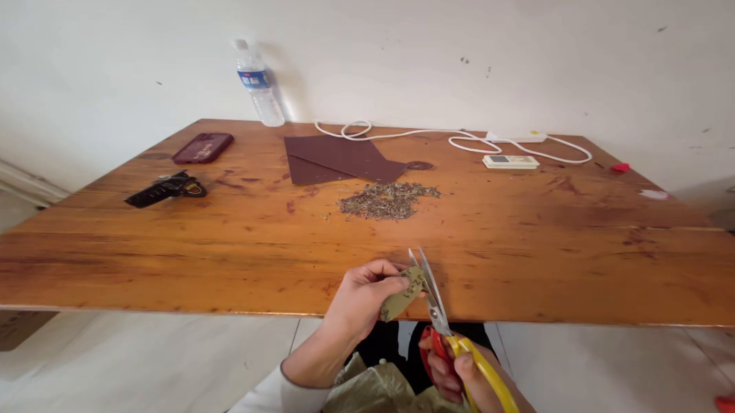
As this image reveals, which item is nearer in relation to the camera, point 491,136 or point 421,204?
point 421,204

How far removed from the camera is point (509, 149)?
0.56m

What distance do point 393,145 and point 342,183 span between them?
0.765ft

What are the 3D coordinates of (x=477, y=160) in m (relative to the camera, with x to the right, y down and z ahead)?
(0.274, -0.150, 0.527)

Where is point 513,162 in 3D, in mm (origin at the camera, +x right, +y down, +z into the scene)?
(342, -137, 487)

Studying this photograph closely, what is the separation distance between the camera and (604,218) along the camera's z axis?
359 mm

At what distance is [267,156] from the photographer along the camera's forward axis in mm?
550

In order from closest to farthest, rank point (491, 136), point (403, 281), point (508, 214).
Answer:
point (403, 281) < point (508, 214) < point (491, 136)

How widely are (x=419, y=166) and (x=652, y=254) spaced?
454 millimetres

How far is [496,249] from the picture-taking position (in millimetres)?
311

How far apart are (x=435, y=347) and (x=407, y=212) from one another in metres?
0.26

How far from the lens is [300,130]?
0.67 metres

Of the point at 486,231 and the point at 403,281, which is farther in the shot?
the point at 486,231

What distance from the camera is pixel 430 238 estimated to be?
13.16 inches

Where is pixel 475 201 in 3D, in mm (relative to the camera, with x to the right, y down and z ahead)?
(213, -14, 405)

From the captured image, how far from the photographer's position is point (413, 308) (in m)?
0.24

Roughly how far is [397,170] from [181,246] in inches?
16.50

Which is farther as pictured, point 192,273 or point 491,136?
point 491,136

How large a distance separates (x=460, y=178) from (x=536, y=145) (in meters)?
0.32

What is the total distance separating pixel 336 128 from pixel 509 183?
0.52m

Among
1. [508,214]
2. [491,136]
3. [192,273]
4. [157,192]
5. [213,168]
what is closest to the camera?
[192,273]

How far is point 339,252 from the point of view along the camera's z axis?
12.52 inches

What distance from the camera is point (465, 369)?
164 millimetres
